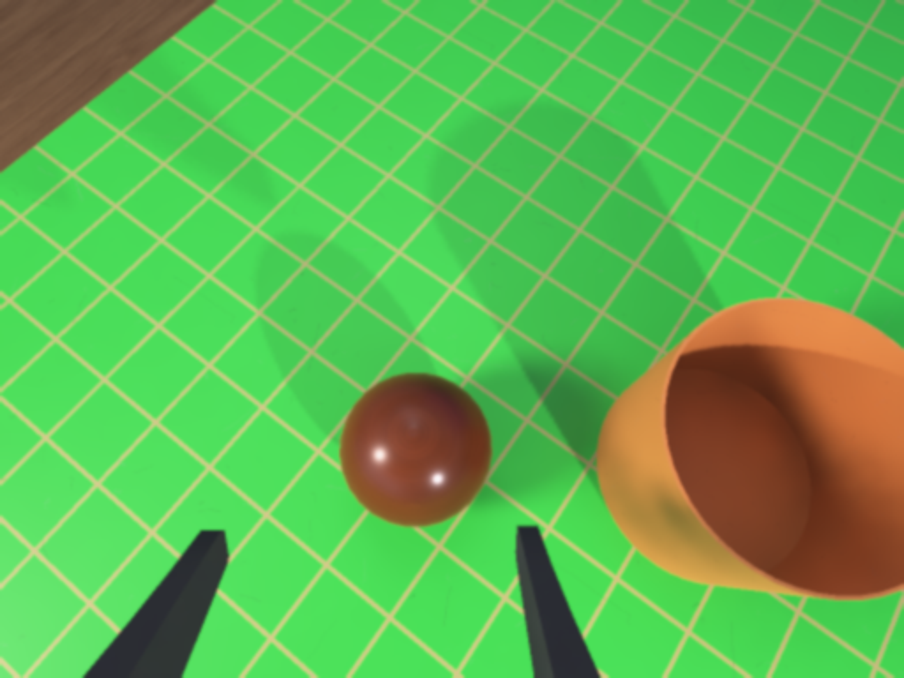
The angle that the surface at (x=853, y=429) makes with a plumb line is 0 degrees.
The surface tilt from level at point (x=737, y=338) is 90 degrees.
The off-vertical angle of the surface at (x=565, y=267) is 90 degrees.
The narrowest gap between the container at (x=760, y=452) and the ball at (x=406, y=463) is 0.047 m.
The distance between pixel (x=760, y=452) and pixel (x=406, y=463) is 0.157 m.
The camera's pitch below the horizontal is 69 degrees.
